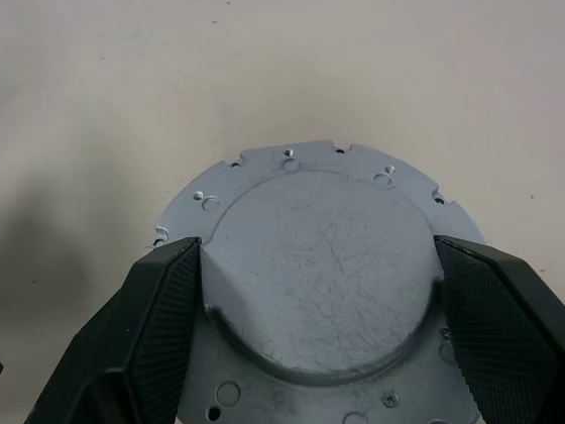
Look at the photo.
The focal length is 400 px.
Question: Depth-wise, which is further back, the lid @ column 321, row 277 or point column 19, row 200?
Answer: Point column 19, row 200 is further.

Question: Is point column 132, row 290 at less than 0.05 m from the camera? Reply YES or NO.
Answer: NO

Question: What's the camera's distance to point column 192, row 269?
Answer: Point column 192, row 269 sits about 0.089 m away.

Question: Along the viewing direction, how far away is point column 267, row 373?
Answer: Its depth is about 0.084 m.

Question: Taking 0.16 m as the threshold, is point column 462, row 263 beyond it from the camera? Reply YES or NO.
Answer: NO

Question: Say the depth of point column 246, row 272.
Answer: Estimated at 0.092 m.

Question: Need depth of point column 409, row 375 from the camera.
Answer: Roughly 0.084 m from the viewpoint.

